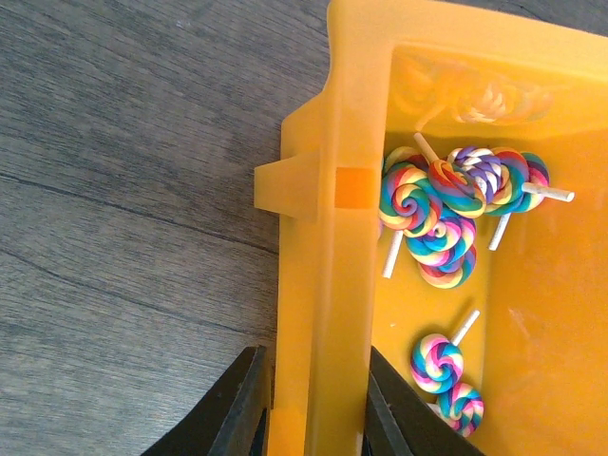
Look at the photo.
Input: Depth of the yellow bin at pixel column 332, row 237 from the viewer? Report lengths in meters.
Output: 0.068 meters.
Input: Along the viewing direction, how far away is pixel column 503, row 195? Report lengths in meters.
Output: 0.144 meters.
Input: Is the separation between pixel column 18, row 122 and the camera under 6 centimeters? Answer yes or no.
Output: No.
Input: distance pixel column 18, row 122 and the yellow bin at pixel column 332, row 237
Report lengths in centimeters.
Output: 11.0 centimeters.
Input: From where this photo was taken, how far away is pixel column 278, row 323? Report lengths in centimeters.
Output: 14.2 centimeters.
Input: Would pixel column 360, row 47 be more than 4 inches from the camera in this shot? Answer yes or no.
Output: No.
